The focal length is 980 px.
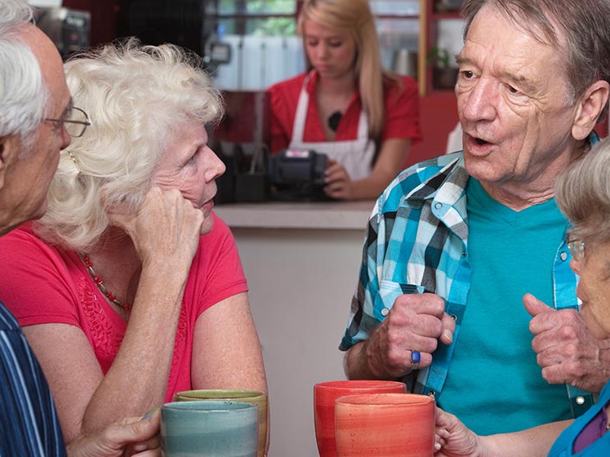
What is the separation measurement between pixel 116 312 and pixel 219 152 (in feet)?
6.77

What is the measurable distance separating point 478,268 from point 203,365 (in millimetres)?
486

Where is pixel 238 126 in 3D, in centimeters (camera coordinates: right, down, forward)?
(-26, -41, 387)

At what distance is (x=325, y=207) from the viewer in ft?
11.3

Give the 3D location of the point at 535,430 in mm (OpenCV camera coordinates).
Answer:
(334, 293, 1420)

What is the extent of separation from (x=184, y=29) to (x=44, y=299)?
9.51ft

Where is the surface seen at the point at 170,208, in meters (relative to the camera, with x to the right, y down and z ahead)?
(-0.22, -0.03, 1.57)

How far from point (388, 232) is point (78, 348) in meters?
0.57

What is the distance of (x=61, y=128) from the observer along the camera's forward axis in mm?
1187

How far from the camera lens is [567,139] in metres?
1.60

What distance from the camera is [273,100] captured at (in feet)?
14.5

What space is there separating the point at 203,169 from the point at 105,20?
11.7 ft

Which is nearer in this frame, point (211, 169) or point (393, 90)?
point (211, 169)

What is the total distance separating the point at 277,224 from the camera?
11.0 feet

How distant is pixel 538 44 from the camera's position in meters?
1.51

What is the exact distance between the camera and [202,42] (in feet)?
14.0

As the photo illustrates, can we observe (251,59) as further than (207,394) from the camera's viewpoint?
Yes

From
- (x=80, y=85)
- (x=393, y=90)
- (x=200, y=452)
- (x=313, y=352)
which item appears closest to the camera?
(x=200, y=452)

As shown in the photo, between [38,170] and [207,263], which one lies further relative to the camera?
[207,263]

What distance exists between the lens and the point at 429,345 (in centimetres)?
150

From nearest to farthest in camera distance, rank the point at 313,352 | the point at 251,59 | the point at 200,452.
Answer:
the point at 200,452, the point at 313,352, the point at 251,59

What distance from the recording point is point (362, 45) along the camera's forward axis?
4.14 metres

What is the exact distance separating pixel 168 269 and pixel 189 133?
0.80 feet
